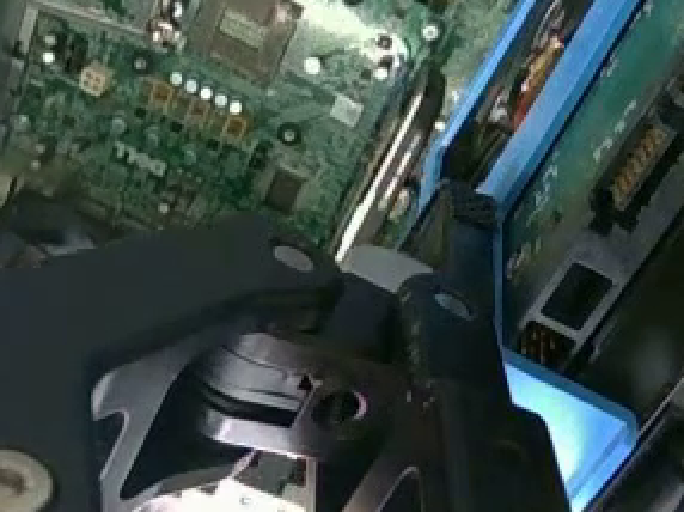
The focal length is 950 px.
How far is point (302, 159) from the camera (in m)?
0.46
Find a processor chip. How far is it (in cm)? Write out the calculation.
Pixel: (245, 22)
Opposite edges: (201, 5), (286, 48)
Apparent size = √((286 - 201)² + (48 - 5)²) = 95 px
True size ≈ 4.1 cm
Depth = focal length × true size / apparent size = 950 × 4.1 / 95 = 41.0 cm
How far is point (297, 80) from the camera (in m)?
0.44
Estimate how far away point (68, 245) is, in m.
0.41
